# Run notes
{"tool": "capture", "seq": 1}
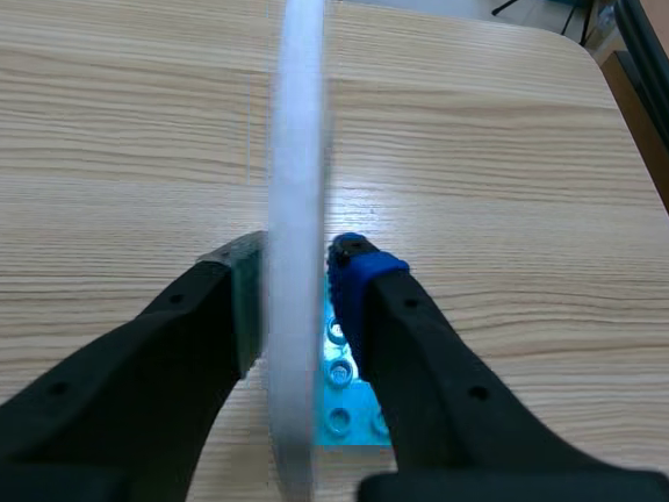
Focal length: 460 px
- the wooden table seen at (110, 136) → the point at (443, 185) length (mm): 168
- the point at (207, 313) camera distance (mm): 95
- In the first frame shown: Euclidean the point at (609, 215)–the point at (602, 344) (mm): 80
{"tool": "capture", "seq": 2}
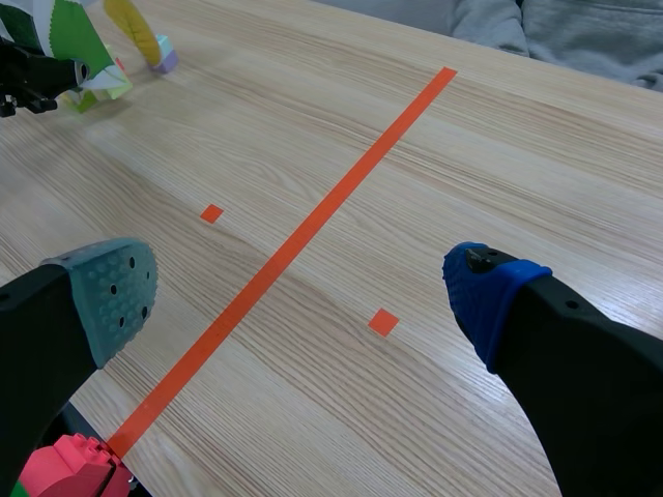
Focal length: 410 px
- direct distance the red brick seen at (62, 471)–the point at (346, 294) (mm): 245
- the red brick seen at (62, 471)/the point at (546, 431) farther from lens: red brick seen at (62, 471)
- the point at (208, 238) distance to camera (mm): 413
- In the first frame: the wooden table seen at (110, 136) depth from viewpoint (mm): 218
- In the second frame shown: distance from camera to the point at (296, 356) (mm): 336
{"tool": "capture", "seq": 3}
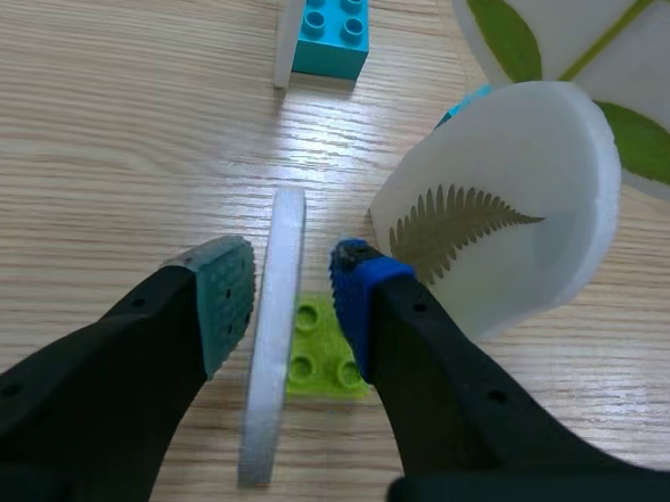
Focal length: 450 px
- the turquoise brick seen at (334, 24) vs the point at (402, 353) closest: point at (402, 353)
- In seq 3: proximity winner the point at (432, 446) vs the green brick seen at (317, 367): point at (432, 446)
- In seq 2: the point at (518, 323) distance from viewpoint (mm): 90
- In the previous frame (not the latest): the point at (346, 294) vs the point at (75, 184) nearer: point at (346, 294)
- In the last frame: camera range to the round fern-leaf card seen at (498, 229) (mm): 109
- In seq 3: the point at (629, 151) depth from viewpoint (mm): 98
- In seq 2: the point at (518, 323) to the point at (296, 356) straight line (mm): 267
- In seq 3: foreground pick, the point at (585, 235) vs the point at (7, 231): point at (585, 235)
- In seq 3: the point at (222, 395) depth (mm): 156
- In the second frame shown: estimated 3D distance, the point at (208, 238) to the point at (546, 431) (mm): 376
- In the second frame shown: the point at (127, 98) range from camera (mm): 565
